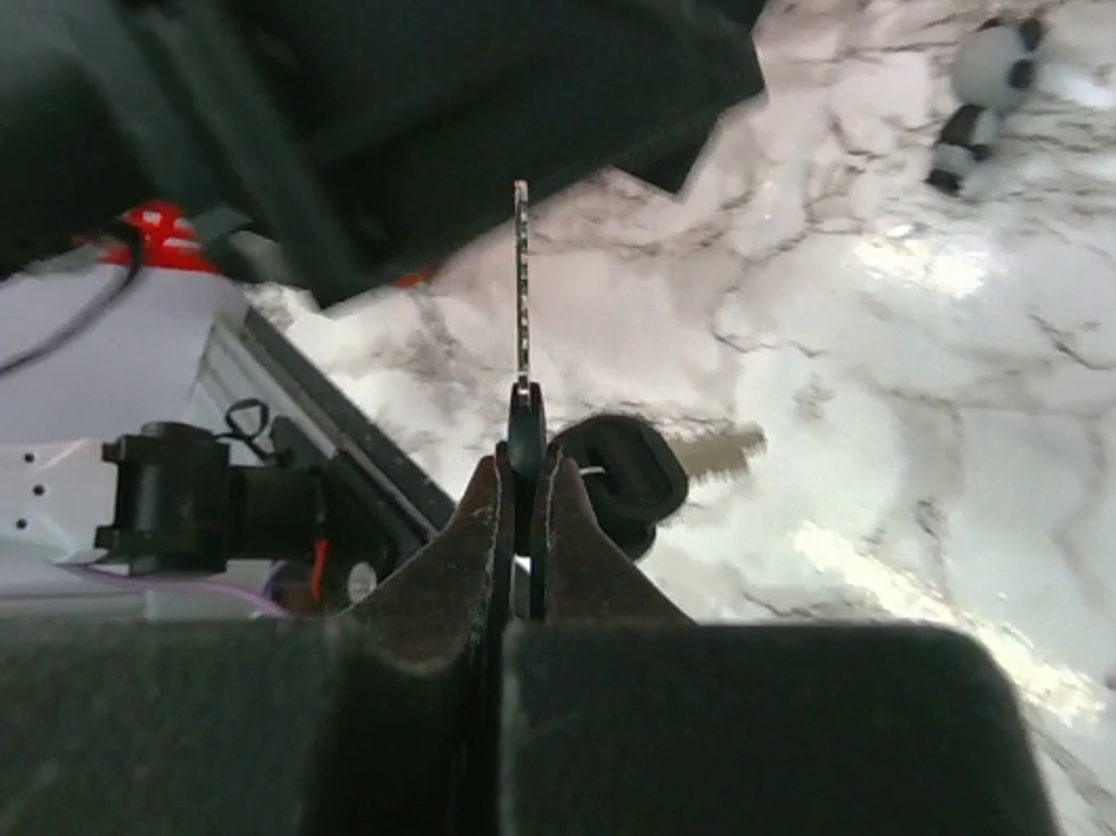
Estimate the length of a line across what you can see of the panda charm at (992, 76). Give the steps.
Actual size ≈ 4.9 cm
Endpoints: (969, 173), (1006, 20)
Size in pixels = √((1006 − 969)² + (173 − 20)²) = 157 px
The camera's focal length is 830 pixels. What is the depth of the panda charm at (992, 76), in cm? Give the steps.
Depth = focal length × actual size ÷ size in pixels = 830 × 4.9 ÷ 157 = 25.9 cm
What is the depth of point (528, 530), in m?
0.110
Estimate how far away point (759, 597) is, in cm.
31.8
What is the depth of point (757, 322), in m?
0.339
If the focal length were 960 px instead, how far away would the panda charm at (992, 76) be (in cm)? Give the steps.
Depth = focal length × actual size ÷ size in pixels = 960 × 4.9 ÷ 157 = 30.0 cm
